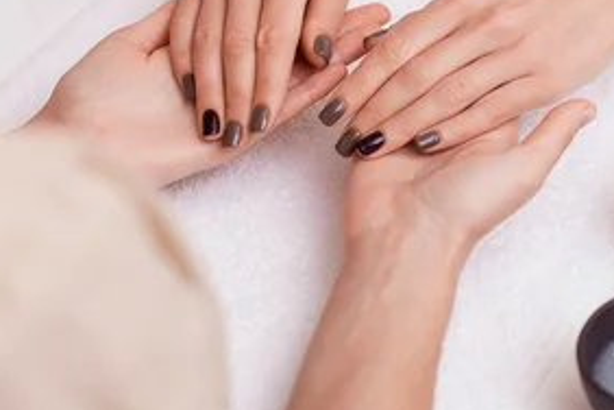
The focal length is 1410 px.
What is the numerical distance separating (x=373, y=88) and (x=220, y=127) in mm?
98

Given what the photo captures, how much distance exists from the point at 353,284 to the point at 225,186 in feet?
0.51

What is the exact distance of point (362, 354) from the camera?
71cm

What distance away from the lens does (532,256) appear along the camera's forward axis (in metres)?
0.81

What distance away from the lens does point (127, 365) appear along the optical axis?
0.36 meters

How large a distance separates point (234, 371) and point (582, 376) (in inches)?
7.7

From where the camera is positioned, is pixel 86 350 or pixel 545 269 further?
pixel 545 269

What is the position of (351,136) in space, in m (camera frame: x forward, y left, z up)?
(0.85, -0.03, 0.04)

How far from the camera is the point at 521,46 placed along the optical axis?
2.96 ft

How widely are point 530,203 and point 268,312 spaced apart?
173mm

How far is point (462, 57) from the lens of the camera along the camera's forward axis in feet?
2.92

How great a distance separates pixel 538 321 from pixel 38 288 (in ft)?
1.55

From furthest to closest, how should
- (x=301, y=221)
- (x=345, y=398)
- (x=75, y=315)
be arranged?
(x=301, y=221), (x=345, y=398), (x=75, y=315)

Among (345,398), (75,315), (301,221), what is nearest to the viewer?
(75,315)

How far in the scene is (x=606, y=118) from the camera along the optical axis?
2.96ft

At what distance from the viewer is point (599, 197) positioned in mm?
845

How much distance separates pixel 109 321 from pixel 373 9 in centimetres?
61

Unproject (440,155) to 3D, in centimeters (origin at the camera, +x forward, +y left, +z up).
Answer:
(85, -8, 3)

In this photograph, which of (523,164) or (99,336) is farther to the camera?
(523,164)

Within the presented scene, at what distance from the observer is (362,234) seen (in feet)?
2.61

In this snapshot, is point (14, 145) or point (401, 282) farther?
point (401, 282)

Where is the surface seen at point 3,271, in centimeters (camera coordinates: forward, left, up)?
(34, 7, -2)

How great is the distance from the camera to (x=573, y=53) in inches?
35.7
